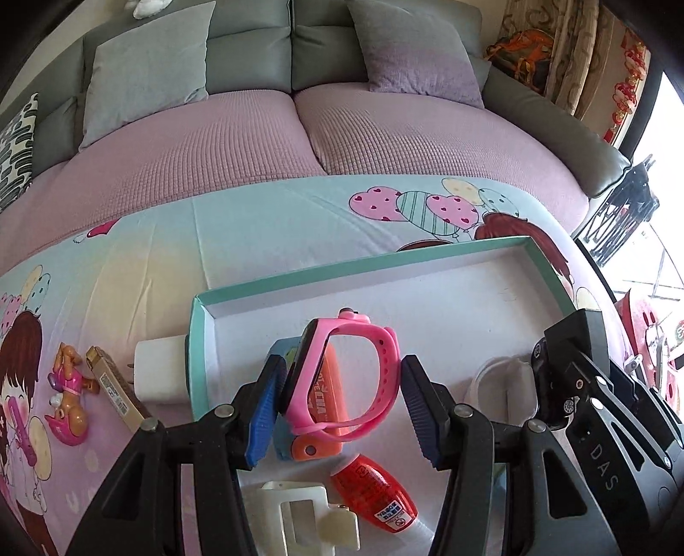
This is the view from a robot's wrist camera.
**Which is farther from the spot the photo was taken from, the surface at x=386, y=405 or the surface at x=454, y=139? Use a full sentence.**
Of the surface at x=386, y=405 and the surface at x=454, y=139, the one with the larger depth is the surface at x=454, y=139.

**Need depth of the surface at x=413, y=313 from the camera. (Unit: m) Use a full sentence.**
Measured from the camera, the surface at x=413, y=313 is 0.183 metres away.

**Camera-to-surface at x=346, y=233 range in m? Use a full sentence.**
The camera sees the surface at x=346, y=233 at a depth of 0.221 metres.

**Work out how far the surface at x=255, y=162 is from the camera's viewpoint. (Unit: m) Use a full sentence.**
The surface at x=255, y=162 has a depth from the camera of 0.308 metres.

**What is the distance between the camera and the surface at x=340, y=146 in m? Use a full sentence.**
The distance between the lens and the surface at x=340, y=146 is 0.361 metres.

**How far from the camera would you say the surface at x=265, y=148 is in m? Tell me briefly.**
The depth at the surface at x=265, y=148 is 0.328 metres.

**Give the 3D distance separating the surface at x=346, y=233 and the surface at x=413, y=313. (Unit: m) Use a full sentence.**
The actual distance between the surface at x=346, y=233 and the surface at x=413, y=313 is close to 0.089 metres.

